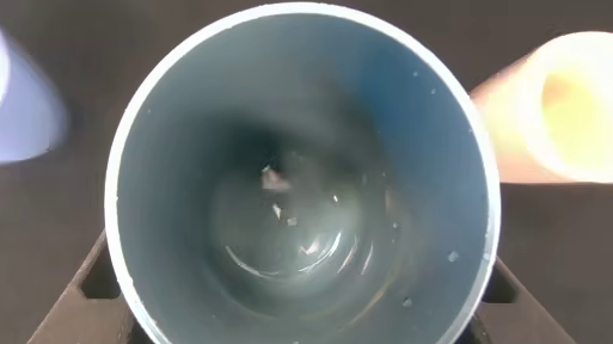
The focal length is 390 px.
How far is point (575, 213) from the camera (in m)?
0.31
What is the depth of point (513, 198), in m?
0.30
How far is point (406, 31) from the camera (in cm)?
30.9
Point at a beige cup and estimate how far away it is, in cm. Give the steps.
Location: (570, 104)
Edge pixels: (556, 37), (556, 183)
Size in pixels = 183 - 37 = 146 px
Physical size ≈ 7.9 cm
Depth = focal length × physical size / size in pixels = 390 × 7.9 / 146 = 21.1 cm
